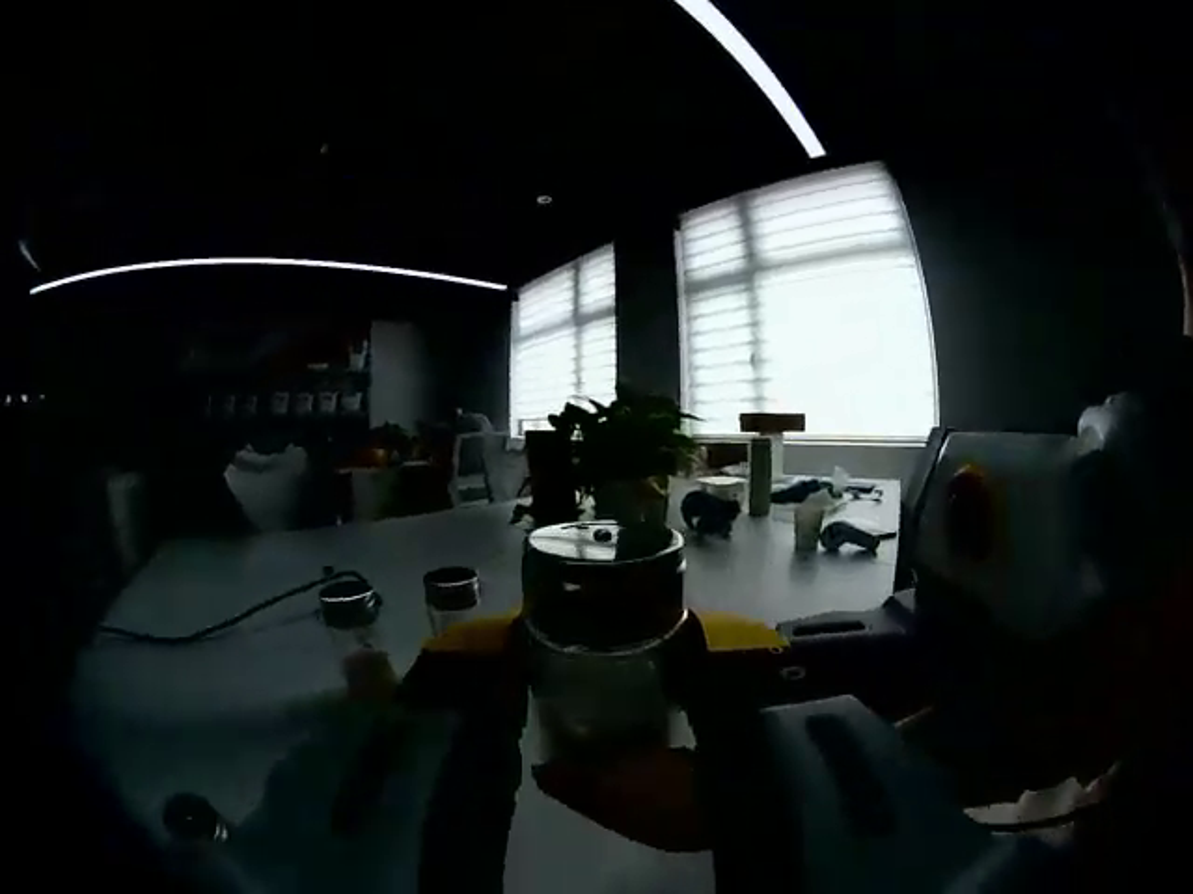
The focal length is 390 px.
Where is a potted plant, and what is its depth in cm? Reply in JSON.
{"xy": [630, 446], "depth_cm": 93.2}
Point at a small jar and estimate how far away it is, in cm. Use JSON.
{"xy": [349, 604], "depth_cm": 25.1}
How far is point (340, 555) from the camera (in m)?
0.653
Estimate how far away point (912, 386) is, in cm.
161.9
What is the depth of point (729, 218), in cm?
234.3
